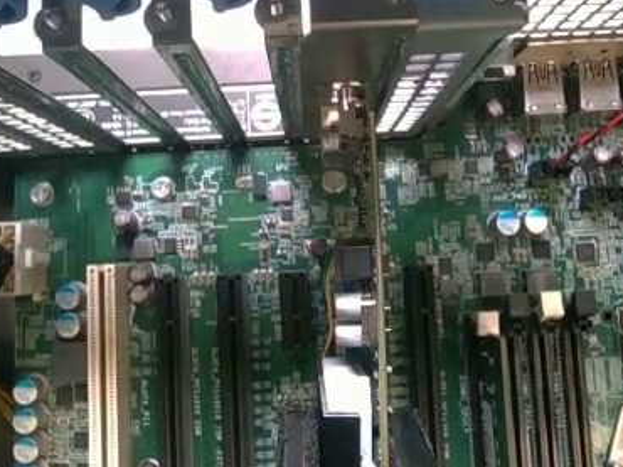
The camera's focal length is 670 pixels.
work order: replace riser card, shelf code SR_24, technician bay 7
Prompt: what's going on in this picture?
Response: it's a view down into an open computer, with a green circuit board full of slots and small parts, and a card standing upright in the middle.

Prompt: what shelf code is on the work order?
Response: SR_24

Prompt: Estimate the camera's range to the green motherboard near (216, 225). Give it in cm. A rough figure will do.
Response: 22

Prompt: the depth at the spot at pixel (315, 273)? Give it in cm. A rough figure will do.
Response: 22

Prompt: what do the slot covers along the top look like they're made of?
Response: they look like metal.

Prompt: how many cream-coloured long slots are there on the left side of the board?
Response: there's just one.

